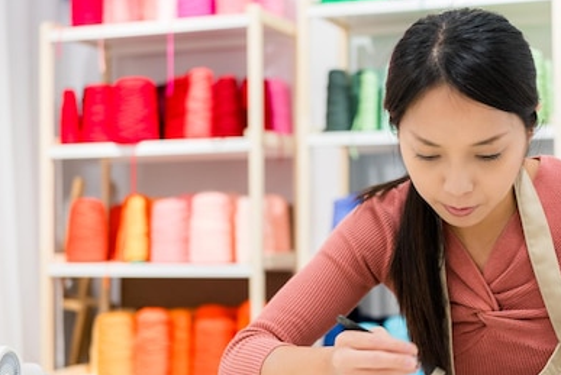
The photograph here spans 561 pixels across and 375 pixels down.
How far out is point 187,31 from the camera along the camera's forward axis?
2.99m

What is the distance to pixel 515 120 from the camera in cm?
128

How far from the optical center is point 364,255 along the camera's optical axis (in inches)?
58.8

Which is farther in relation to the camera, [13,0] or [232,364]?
[13,0]

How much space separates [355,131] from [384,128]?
0.09 metres

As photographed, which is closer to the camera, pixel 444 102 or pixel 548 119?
pixel 444 102

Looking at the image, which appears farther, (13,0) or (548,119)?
(13,0)

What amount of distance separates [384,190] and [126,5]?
184 centimetres

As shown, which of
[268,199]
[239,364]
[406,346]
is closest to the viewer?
[406,346]

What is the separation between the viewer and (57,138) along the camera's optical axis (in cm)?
331

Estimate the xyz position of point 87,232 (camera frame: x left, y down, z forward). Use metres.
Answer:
(0.61, 0.14, 3.09)

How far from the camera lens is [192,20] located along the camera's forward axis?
2972mm

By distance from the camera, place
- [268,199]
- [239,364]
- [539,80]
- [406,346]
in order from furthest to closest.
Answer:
1. [268,199]
2. [539,80]
3. [239,364]
4. [406,346]

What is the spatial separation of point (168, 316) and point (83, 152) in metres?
0.59

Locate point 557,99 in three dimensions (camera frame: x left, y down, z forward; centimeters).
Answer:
(-74, -24, 251)

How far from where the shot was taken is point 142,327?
2968 millimetres

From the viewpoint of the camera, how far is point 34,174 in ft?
11.1

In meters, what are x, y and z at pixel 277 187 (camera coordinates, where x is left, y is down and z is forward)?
(0.01, 0.00, 3.28)

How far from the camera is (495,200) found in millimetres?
1292

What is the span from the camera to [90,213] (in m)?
3.09

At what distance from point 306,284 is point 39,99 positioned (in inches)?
81.4

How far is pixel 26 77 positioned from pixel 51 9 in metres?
0.30

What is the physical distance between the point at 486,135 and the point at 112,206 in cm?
230
